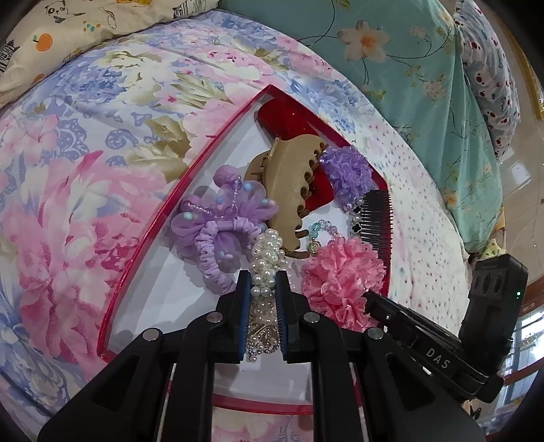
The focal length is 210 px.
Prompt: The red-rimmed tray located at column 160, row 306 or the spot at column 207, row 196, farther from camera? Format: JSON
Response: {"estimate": "spot at column 207, row 196"}

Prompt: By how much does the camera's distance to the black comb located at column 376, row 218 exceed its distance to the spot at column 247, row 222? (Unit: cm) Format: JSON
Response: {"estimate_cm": 8.8}

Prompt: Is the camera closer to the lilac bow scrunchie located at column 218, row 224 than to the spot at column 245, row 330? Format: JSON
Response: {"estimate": false}

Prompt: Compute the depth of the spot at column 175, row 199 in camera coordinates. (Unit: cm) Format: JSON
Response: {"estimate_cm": 11.6}

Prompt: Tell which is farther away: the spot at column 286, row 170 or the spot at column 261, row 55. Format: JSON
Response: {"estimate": "spot at column 261, row 55"}

